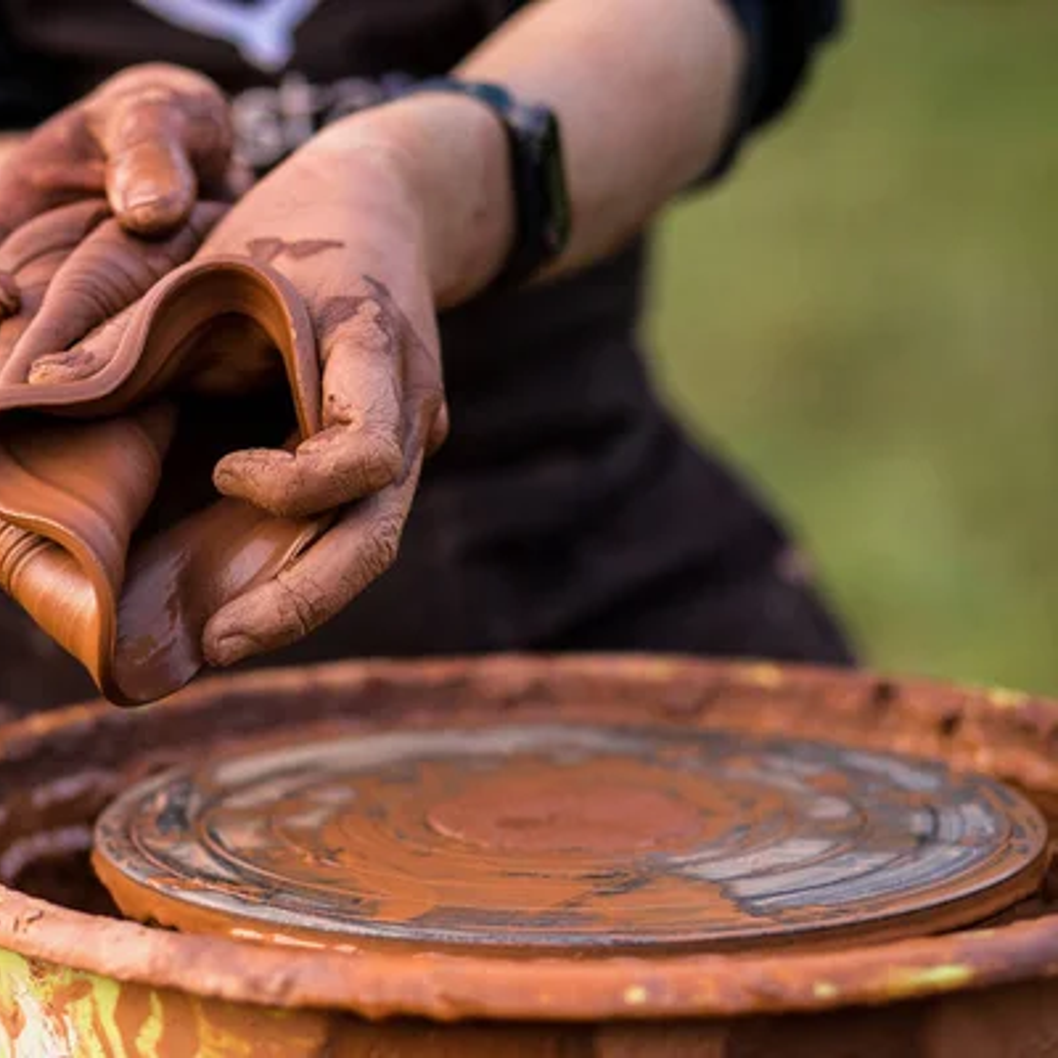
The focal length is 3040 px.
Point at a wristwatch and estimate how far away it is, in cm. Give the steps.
Pixel: (527, 175)
Edges: (488, 83), (551, 257)
Size in the image = √((551 − 488)² + (257 − 83)²) = 185 px
Actual size ≈ 6.4 cm
Depth = focal length × actual size / size in the image = 3040 × 6.4 / 185 = 105.2 cm
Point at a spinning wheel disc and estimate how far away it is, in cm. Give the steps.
Pixel: (569, 845)
Edges: (101, 845), (1046, 837)
Size in the image = √((1046 − 101)² + (845 − 837)²) = 945 px
Actual size ≈ 28.6 cm
Depth = focal length × actual size / size in the image = 3040 × 28.6 / 945 = 92.0 cm
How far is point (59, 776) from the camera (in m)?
1.03
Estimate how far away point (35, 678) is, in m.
1.23
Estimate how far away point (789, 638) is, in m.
1.28
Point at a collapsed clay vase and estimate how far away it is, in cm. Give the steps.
Pixel: (112, 480)
Edges: (64, 644), (228, 257)
Size in the image = √((228 − 64)² + (644 − 257)²) = 420 px
Actual size ≈ 11.9 cm
Depth = focal length × actual size / size in the image = 3040 × 11.9 / 420 = 86.1 cm
